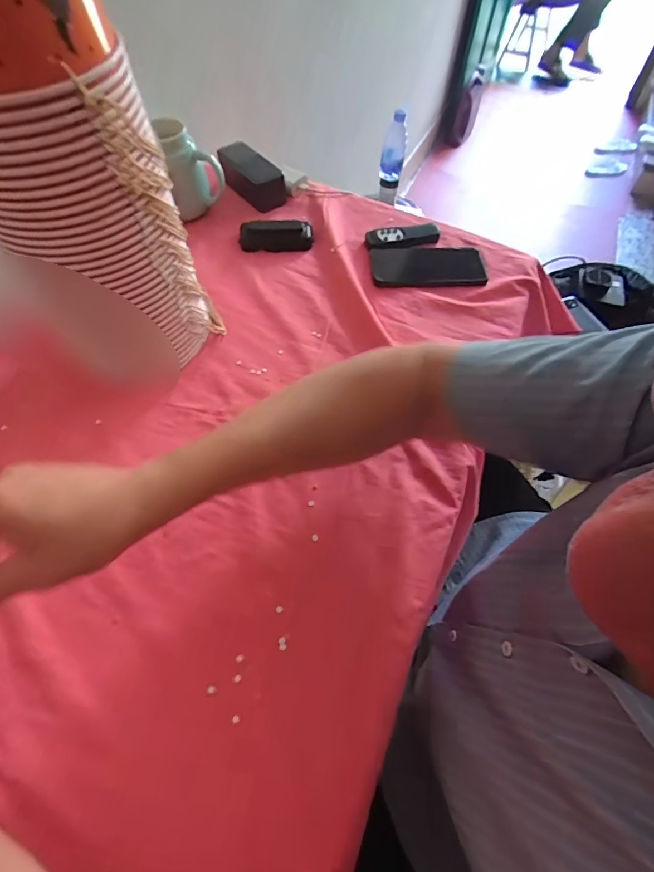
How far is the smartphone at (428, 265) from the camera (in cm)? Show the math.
Opposite edges: (370, 267), (485, 267)
Actual size parallel to the image plane ≈ 16.7 cm
Size in the image = 485 - 370 = 115 px
Focal length ≈ 420 px
Depth = focal length × actual size / size in the image = 420 × 16.7 / 115 = 61.0 cm
